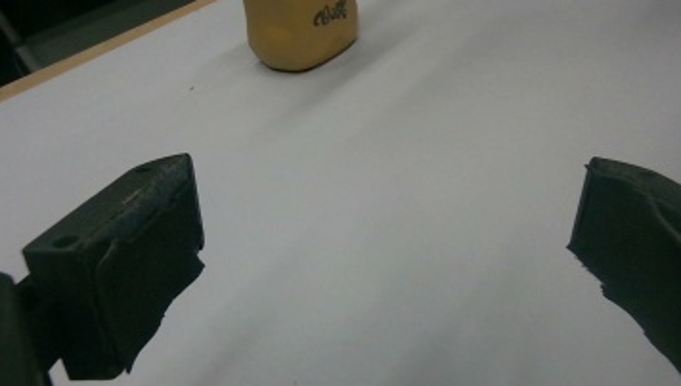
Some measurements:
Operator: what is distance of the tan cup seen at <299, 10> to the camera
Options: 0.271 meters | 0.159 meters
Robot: 0.271 meters
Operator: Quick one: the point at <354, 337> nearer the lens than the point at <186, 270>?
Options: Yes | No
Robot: No
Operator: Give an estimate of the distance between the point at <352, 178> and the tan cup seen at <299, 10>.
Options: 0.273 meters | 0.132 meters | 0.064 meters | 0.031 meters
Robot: 0.132 meters
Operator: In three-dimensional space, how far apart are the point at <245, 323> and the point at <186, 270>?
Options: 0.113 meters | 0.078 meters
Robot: 0.078 meters
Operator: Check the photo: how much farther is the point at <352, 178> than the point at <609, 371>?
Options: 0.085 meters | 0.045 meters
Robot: 0.085 meters
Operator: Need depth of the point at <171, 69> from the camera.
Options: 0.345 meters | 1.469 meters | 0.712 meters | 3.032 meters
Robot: 0.345 meters
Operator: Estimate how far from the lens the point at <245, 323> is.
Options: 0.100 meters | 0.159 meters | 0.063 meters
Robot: 0.159 meters
